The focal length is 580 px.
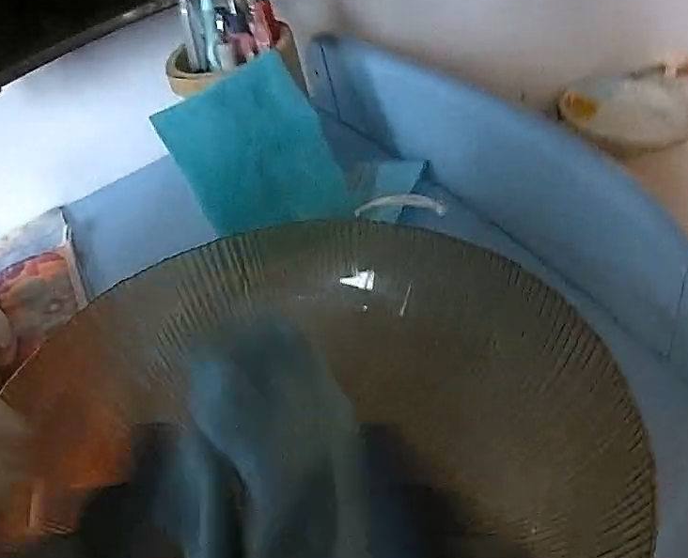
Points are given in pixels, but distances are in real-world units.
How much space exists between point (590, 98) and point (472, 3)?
28.1 centimetres

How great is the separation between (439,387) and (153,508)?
18.9cm

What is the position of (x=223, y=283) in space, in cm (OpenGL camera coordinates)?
(-6.2, -0.2, -29.6)

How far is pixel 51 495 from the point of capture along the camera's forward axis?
23.3 centimetres

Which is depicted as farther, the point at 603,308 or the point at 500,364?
the point at 603,308

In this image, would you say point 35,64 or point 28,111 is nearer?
point 35,64

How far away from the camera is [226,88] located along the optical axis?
1.143 feet

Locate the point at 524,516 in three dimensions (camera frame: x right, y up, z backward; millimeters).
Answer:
(72, -90, -203)

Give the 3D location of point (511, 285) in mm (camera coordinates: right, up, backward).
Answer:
(75, -3, -251)

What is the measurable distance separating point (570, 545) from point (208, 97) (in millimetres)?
317

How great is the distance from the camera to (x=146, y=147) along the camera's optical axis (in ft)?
1.720

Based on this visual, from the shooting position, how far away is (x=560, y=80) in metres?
0.764

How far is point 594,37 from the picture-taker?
0.750 meters

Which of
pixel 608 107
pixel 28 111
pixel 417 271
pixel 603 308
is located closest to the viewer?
pixel 417 271

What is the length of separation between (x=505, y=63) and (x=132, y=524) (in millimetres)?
734

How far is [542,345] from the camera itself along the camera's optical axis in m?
0.233

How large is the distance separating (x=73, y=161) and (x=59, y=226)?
6.8 cm

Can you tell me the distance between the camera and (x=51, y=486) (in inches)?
9.28

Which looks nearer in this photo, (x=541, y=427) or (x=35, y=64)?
(x=541, y=427)

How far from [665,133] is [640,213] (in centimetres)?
55.0

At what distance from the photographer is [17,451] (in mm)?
234

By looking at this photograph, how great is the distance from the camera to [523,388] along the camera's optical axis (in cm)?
23.3

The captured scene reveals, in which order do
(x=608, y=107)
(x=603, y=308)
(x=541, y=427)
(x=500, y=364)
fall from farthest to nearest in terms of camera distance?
1. (x=608, y=107)
2. (x=603, y=308)
3. (x=500, y=364)
4. (x=541, y=427)
